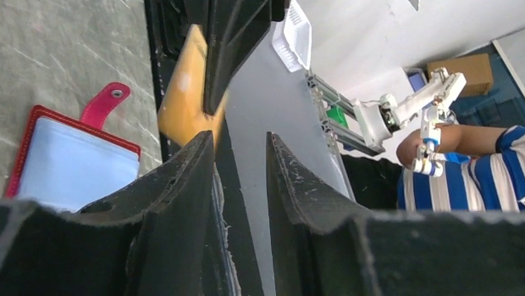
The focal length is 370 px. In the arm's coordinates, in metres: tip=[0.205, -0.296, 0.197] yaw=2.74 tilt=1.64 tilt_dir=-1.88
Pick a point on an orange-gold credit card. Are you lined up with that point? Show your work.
Orange-gold credit card: pixel (184, 120)
Where the gripper would land if lowered straight down: (15, 253)
Gap right in the picture: about -0.006 m (as if seen from straight overhead; perspective puts the point's pixel right of the landing spot)
Gap up in the picture: about 0.025 m
Picture right, in the arm's axes = (cos(yaw), sin(yaw)) = (cos(2.74), sin(2.74)) = (-0.920, 0.391)
Picture up, in the arm's axes = (-sin(yaw), cos(yaw)) = (-0.391, -0.920)
Move = gap right * picture right + gap up * picture up = -0.006 * (-0.920, 0.391) + 0.025 * (-0.391, -0.920) = (-0.004, -0.025) m
Target = tip + move = (0.205, -0.296) + (-0.004, -0.025) = (0.201, -0.321) m
Distance to move = sqrt((-0.004)^2 + (-0.025)^2) = 0.025 m
Lined up (within 0.02 m)? 0.025 >= 0.02, so no
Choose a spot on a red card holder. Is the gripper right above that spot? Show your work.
Red card holder: pixel (111, 96)
Where the gripper would land if lowered straight down: (15, 253)
Gap right in the picture: about 0.005 m
Gap up in the picture: about 0.131 m
Picture right, in the arm's axes = (cos(yaw), sin(yaw)) = (cos(2.74), sin(2.74)) = (-0.920, 0.391)
Picture up, in the arm's axes = (-sin(yaw), cos(yaw)) = (-0.391, -0.920)
Move = gap right * picture right + gap up * picture up = 0.005 * (-0.920, 0.391) + 0.131 * (-0.391, -0.920) = (-0.056, -0.119) m
Target = tip + move = (0.205, -0.296) + (-0.056, -0.119) = (0.149, -0.415) m
Distance to move = sqrt((-0.056)^2 + (-0.119)^2) = 0.132 m
Lined up (within 0.02 m)? 0.132 >= 0.02, so no
